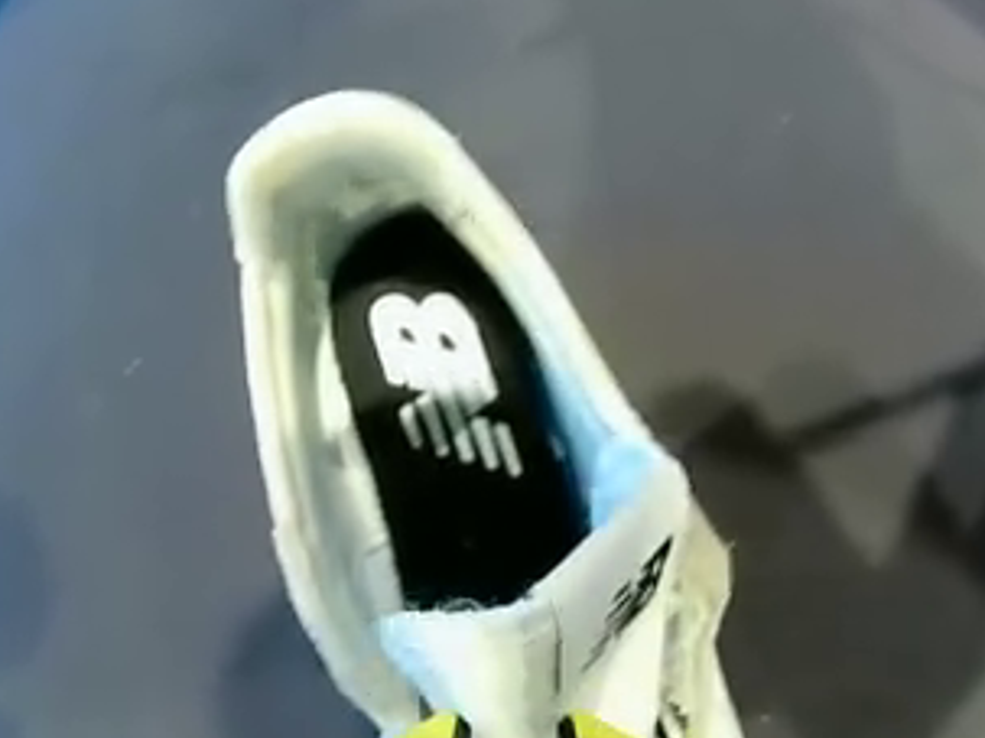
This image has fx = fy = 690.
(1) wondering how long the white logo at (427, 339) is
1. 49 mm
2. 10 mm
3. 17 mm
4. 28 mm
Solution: 1. 49 mm
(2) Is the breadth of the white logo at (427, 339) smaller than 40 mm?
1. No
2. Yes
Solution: 2. Yes
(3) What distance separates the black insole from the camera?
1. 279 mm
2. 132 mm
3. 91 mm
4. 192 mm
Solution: 4. 192 mm
